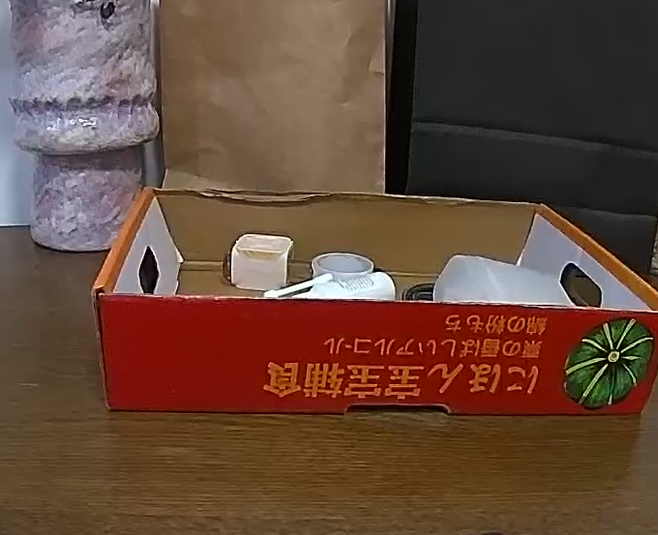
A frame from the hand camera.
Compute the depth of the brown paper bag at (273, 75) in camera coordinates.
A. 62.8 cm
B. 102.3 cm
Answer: A. 62.8 cm
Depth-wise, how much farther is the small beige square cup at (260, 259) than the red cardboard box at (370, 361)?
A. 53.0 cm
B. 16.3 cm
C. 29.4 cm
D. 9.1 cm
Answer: B. 16.3 cm
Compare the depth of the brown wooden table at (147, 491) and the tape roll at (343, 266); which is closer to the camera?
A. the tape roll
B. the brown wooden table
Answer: B. the brown wooden table
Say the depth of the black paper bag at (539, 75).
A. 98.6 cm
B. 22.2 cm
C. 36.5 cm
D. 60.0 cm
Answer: D. 60.0 cm
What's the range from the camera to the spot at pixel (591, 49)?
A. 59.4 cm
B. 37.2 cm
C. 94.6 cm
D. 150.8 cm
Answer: A. 59.4 cm
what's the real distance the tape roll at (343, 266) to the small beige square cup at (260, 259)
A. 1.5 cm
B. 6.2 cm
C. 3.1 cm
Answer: B. 6.2 cm
